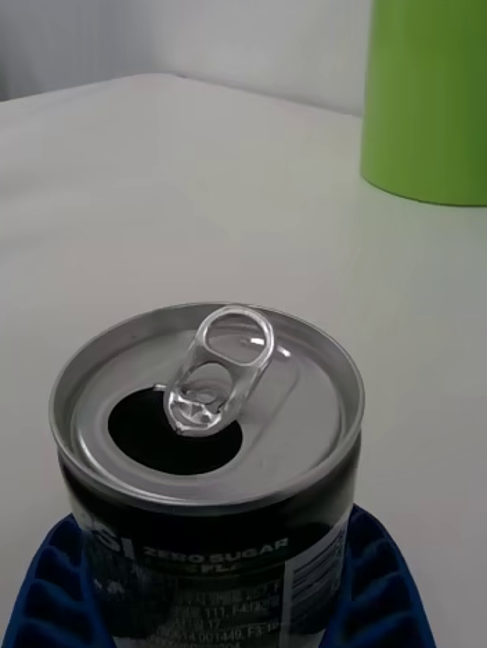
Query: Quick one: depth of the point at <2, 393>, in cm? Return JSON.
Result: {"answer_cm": 24.9}
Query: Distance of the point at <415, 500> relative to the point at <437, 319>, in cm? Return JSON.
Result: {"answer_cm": 12.1}
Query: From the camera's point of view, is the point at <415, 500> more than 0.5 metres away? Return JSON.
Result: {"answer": false}
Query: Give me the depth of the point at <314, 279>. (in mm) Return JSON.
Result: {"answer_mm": 328}
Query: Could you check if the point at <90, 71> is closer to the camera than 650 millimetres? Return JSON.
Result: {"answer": false}
